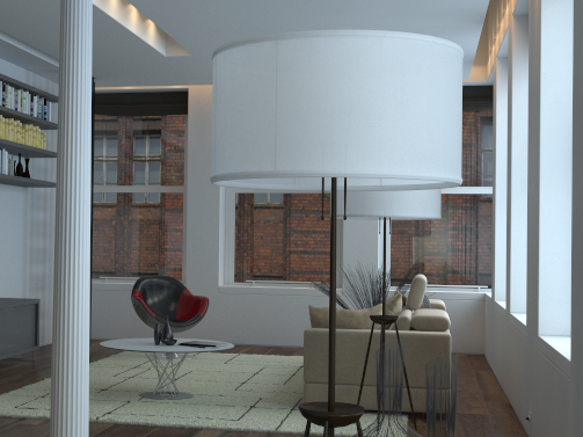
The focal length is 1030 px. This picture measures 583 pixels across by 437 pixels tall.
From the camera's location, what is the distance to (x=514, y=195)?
8.24m

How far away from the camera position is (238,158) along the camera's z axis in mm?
2707

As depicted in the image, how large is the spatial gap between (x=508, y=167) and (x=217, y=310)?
454 centimetres

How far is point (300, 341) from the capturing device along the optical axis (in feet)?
38.7

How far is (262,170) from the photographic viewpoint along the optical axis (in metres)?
2.65

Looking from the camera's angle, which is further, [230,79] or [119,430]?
[119,430]

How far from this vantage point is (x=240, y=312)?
1190cm

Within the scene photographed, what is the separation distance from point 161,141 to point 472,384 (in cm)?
517

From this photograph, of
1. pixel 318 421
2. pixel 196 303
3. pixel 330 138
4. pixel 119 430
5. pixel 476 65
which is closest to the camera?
pixel 330 138

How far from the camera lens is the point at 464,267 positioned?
1193 cm

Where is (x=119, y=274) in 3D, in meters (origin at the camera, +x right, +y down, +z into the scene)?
(-2.10, 0.68, 12.44)

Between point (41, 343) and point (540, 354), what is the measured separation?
668 cm

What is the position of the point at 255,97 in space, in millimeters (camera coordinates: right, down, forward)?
(-94, -312, 2668)

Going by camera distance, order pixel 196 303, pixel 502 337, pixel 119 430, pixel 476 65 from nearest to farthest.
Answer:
1. pixel 119 430
2. pixel 502 337
3. pixel 196 303
4. pixel 476 65

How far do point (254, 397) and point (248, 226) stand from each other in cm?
461

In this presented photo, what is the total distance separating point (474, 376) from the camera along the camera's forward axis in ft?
31.7

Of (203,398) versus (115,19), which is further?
(115,19)

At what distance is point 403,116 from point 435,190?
392cm

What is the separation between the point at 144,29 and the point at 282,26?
138cm

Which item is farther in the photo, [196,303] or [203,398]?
[196,303]

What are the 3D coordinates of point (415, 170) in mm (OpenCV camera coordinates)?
(309, -120, 2645)

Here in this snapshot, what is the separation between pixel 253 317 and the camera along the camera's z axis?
11882 millimetres

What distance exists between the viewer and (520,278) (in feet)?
27.0
